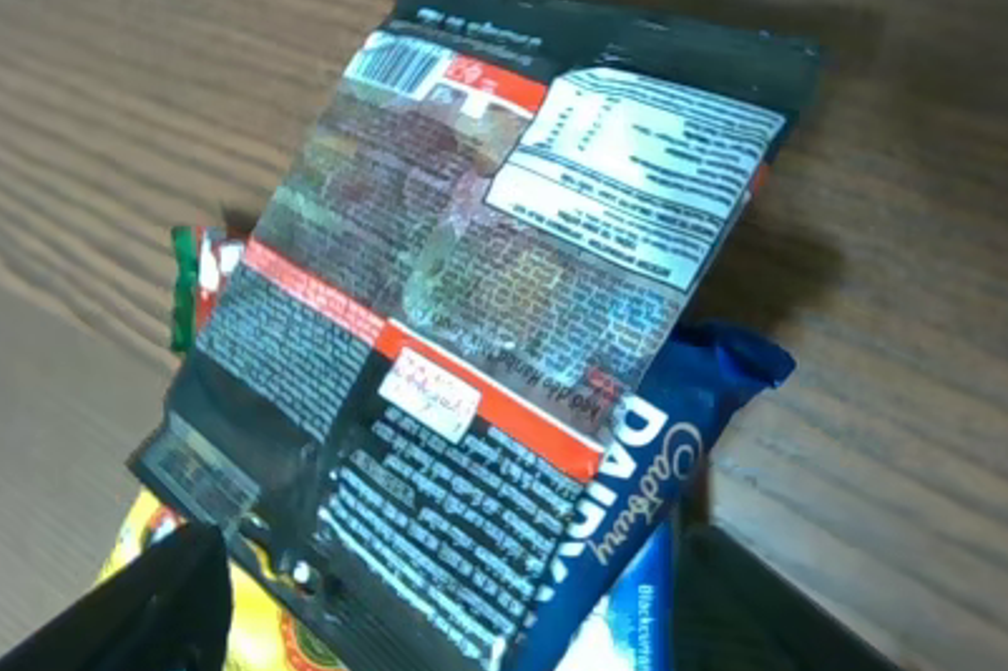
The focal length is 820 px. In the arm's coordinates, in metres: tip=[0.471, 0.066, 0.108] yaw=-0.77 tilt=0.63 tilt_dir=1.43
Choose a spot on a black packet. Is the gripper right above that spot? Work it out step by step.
Black packet: at (488, 302)
Spot straight below the gripper: (575, 466)
Offset right in the image ≈ -0.021 m
Offset up in the image ≈ 0.031 m
Image right, in the arm's axes = (cos(yaw), sin(yaw)) = (cos(-0.77), sin(-0.77)) = (0.718, -0.696)
Image up, in the arm's axes = (-sin(yaw), cos(yaw)) = (0.696, 0.718)
Move = offset right × image right + offset up × image up = -0.021 × (0.718, -0.696) + 0.031 × (0.696, 0.718) = (0.006, 0.037) m
Target = tip + move = (0.471, 0.066) + (0.006, 0.037) = (0.477, 0.103) m
Distance to move = √(0.006² + 0.037²) = 0.037 m
Lined up (within 0.02 m)? 0.037 ≥ 0.02, so no
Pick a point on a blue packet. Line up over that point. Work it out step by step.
Blue packet: at (654, 541)
Spot straight below the gripper: (575, 466)
Offset right in the image ≈ 0.012 m
Offset up in the image ≈ -0.019 m
Image right, in the arm's axes = (cos(yaw), sin(yaw)) = (cos(-0.77), sin(-0.77)) = (0.718, -0.696)
Image up, in the arm's axes = (-sin(yaw), cos(yaw)) = (0.696, 0.718)
Move = offset right × image right + offset up × image up = 0.012 × (0.718, -0.696) + (-0.019) × (0.696, 0.718) = (-0.005, -0.022) m
Target = tip + move = (0.471, 0.066) + (-0.005, -0.022) = (0.466, 0.044) m
Distance to move = √((-0.005)² + (-0.022)²) = 0.023 m
Lined up to begin with (within 0.02 m)? 0.023 ≥ 0.02, so no
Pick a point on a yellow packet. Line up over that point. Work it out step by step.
Yellow packet: at (250, 654)
Spot straight below the gripper: (575, 466)
Offset right in the image ≈ -0.083 m
Offset up in the image ≈ -0.055 m
Image right, in the arm's axes = (cos(yaw), sin(yaw)) = (cos(-0.77), sin(-0.77)) = (0.718, -0.696)
Image up, in the arm's axes = (-sin(yaw), cos(yaw)) = (0.696, 0.718)
Move = offset right × image right + offset up × image up = -0.083 × (0.718, -0.696) + (-0.055) × (0.696, 0.718) = (-0.098, 0.018) m
Target = tip + move = (0.471, 0.066) + (-0.098, 0.018) = (0.373, 0.084) m
Distance to move = √((-0.098)² + 0.018²) = 0.100 m
Lined up to begin with (within 0.02 m)? 0.100 ≥ 0.02, so no
